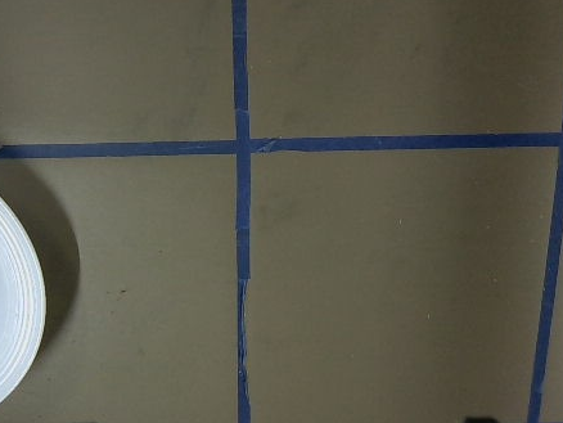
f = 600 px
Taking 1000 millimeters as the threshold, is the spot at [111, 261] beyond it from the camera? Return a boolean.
false

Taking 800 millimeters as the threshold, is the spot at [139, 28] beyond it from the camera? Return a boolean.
false

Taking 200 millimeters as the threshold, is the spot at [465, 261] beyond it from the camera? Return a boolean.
true

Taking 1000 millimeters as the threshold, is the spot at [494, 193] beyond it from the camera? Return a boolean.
false

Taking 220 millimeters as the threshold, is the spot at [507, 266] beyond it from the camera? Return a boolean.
true

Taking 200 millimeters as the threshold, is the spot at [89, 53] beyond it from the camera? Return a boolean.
true

